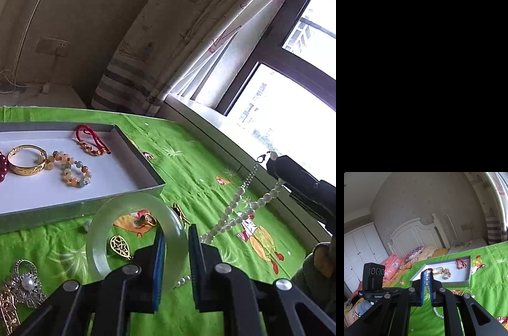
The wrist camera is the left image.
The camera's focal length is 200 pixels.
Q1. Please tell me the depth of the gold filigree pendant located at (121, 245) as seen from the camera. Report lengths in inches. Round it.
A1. Around 8 inches.

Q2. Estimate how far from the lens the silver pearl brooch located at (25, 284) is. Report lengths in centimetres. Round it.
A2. Maybe 11 centimetres.

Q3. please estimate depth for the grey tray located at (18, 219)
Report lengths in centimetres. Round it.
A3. 14 centimetres or so.

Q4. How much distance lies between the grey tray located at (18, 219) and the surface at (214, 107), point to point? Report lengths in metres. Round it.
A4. Around 1.05 metres.

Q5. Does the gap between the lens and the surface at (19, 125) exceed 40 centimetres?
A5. No

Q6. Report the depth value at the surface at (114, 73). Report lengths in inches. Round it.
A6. That's 31 inches.

